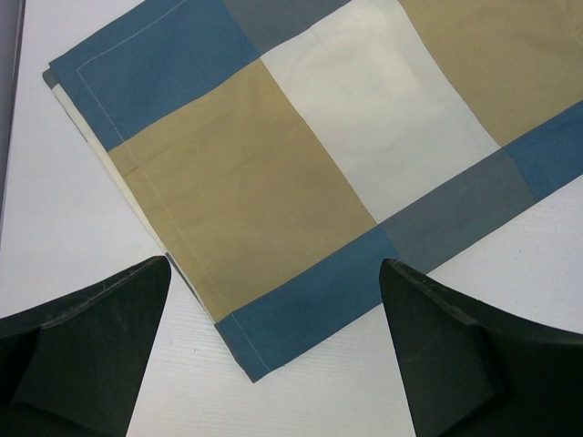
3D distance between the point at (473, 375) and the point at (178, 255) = 30.0 cm
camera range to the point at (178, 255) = 33.8 cm
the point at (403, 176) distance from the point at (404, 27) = 14.4 cm
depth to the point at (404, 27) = 33.8 cm
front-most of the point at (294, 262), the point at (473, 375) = the point at (473, 375)
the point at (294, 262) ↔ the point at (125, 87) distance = 23.4 cm
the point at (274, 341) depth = 33.5 cm
